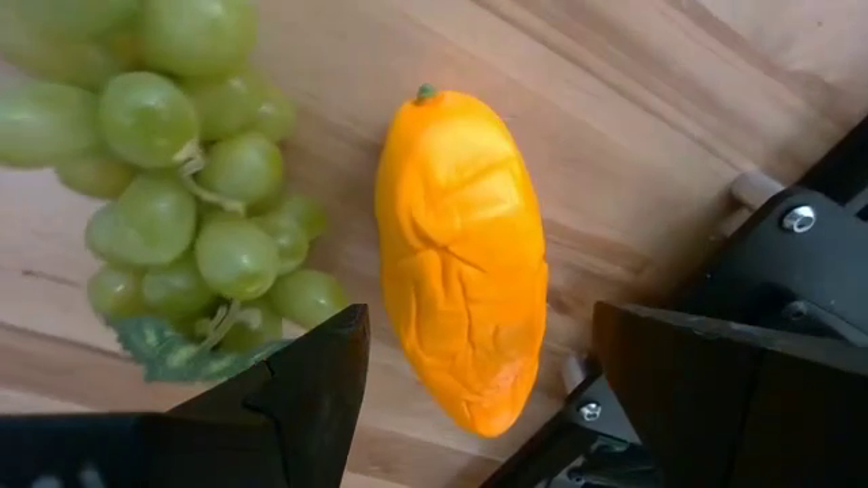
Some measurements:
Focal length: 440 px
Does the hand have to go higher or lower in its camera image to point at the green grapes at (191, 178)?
up

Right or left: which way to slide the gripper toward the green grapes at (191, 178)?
left

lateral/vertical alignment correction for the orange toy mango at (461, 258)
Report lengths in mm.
left by 5 millimeters; up by 13 millimeters

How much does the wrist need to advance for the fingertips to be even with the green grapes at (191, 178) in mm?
5 millimeters

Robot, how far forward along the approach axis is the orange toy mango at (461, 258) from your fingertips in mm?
8 millimeters

